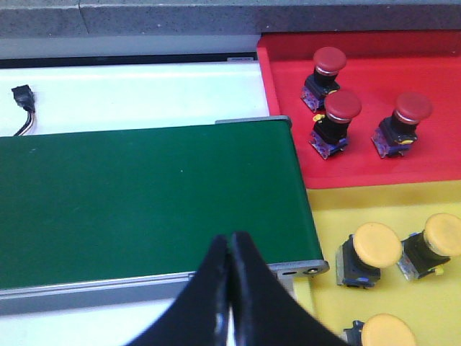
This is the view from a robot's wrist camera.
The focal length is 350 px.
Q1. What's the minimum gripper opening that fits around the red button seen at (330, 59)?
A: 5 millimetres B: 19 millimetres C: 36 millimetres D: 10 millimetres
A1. C: 36 millimetres

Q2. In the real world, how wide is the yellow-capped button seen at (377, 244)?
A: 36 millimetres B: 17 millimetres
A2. A: 36 millimetres

